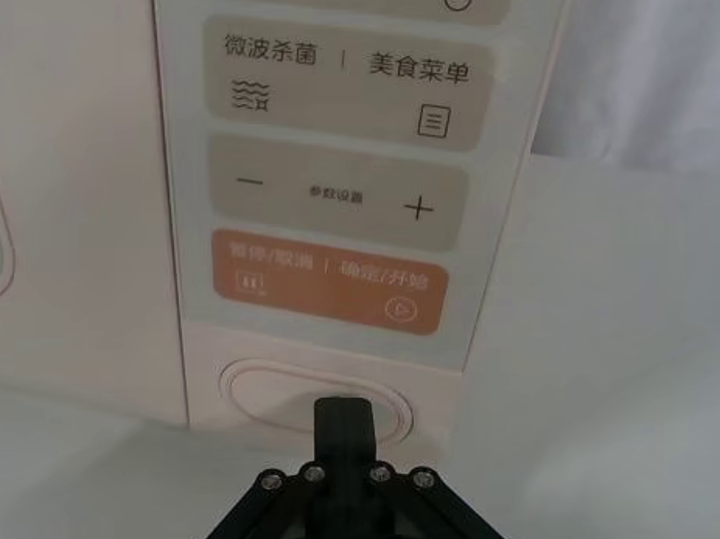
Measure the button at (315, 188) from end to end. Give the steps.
Real size ≈ 5.9 cm
Edges: (208, 171), (462, 212)
Size in the image = √((462 - 208)² + (212 - 171)²) = 257 px
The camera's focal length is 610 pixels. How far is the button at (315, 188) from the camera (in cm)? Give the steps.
Depth = focal length × real size / size in the image = 610 × 5.9 / 257 = 14.0 cm
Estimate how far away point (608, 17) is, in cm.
43.4
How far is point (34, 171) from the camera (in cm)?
15.8
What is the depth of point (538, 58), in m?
0.117
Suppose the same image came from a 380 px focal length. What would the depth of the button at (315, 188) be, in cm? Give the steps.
Depth = focal length × real size / size in the image = 380 × 5.9 / 257 = 8.7 cm
